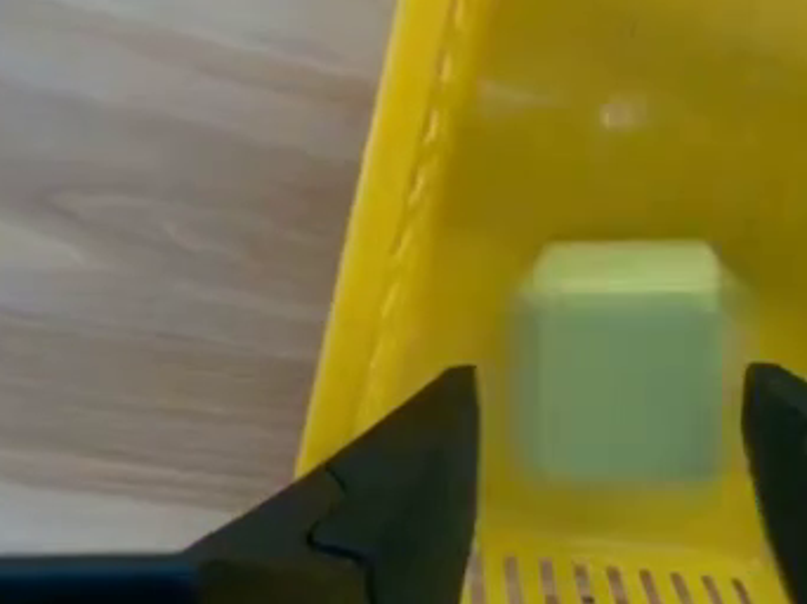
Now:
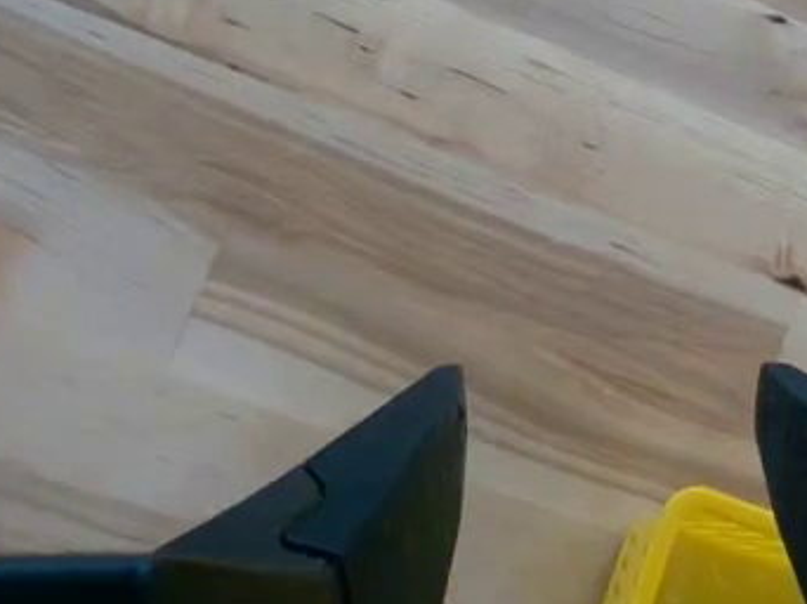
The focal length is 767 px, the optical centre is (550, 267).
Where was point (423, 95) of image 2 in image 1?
out of view
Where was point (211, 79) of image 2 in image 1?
out of view
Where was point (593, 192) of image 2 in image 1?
out of view
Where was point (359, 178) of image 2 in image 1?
out of view
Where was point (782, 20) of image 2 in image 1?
out of view
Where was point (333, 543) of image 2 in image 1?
on the gripper
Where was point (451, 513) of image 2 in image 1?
on the gripper
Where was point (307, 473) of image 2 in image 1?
on the gripper
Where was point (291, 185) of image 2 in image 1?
out of view
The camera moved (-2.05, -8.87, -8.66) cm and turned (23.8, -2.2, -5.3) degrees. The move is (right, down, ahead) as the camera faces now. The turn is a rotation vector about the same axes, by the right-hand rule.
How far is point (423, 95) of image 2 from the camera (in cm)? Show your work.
In image 1: out of view, so can't triangulate
Depth by eye ≈ 23.6 cm
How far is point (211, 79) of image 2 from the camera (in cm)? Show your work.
In image 1: out of view, so can't triangulate
Depth by eye ≈ 22.5 cm
